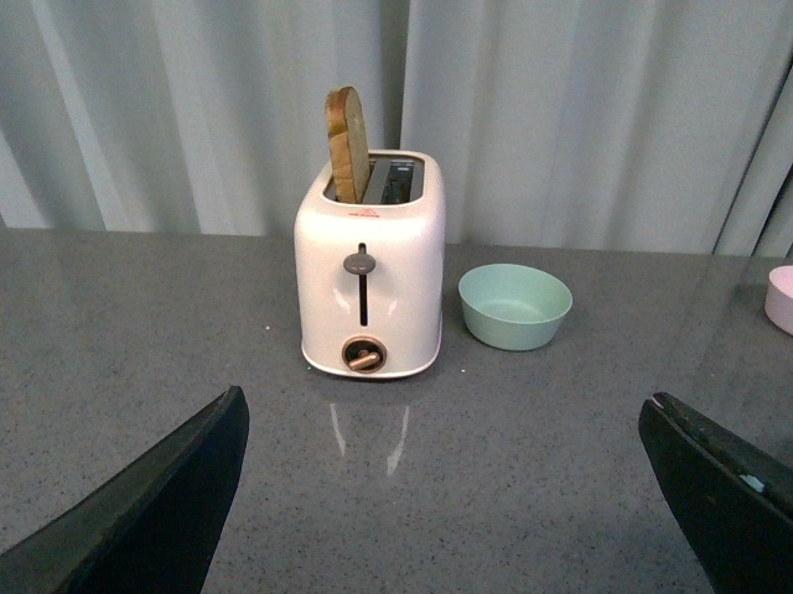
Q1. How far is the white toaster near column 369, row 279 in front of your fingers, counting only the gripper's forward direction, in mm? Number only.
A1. 275

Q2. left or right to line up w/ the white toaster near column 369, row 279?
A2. left

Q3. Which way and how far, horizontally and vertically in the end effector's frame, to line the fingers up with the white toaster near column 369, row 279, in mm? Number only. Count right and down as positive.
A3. -29, 111

